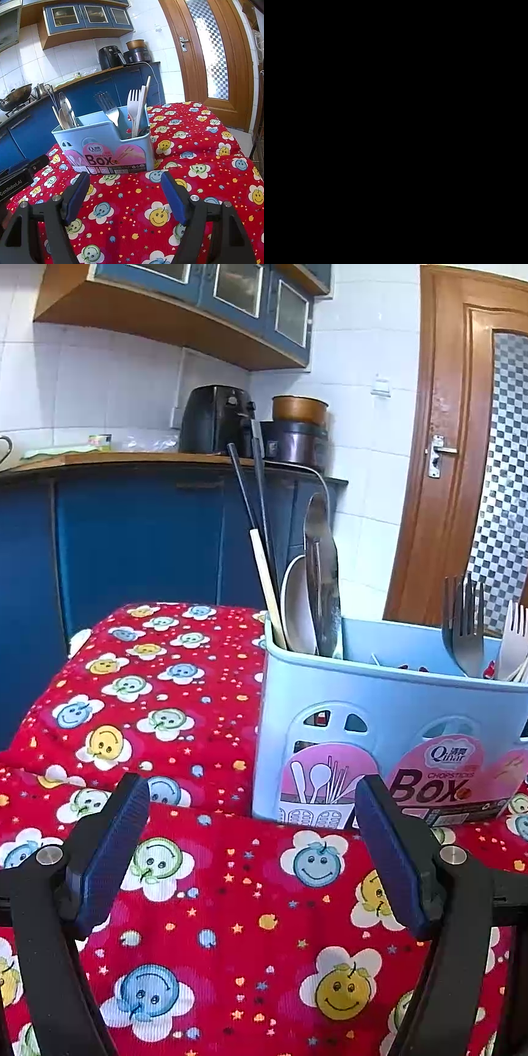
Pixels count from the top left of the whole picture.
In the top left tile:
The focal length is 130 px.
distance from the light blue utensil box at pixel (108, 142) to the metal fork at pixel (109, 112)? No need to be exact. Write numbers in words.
sixty-seven millimetres
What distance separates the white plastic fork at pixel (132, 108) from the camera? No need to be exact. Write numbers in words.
two hundred twenty-six millimetres
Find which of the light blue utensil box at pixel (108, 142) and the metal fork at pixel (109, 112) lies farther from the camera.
the metal fork
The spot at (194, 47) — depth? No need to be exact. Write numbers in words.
nine hundred eighty millimetres
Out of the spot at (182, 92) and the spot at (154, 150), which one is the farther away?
the spot at (182, 92)
